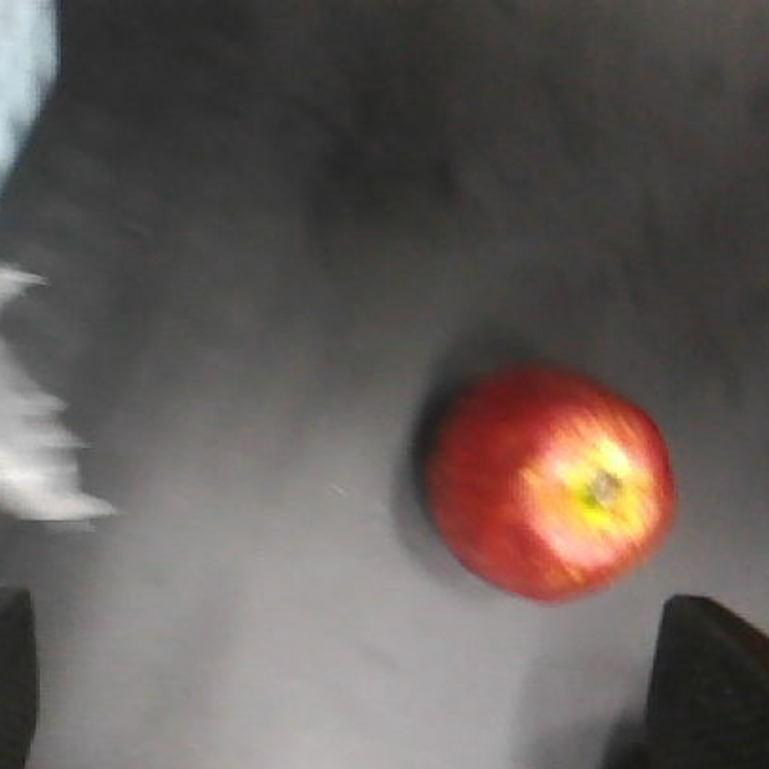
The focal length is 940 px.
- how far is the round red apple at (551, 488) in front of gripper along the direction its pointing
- 15.6 centimeters.
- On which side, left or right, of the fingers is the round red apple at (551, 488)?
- Right.
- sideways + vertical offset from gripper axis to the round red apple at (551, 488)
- Right by 6.1 centimeters, down by 5.0 centimeters.
